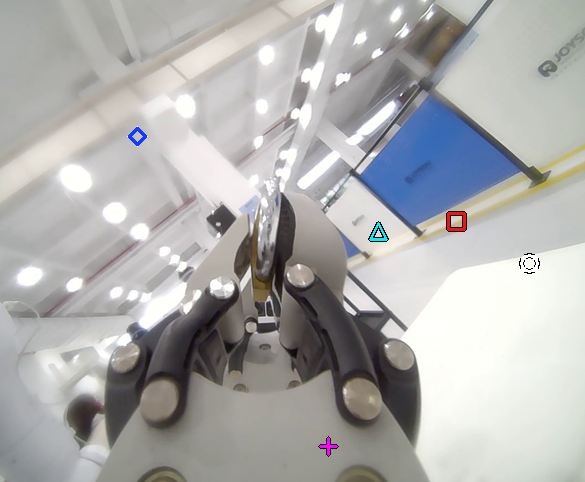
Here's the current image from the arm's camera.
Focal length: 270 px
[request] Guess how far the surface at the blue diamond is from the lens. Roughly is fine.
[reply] Roughly 11ft
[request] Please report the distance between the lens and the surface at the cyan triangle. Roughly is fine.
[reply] Roughly 13ft
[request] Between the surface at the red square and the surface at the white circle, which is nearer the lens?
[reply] The surface at the white circle
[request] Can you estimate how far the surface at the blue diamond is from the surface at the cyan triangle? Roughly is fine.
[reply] Roughly 12ft
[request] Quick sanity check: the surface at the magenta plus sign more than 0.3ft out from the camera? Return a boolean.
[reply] False
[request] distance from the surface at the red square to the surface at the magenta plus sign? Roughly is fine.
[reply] Roughly 11ft
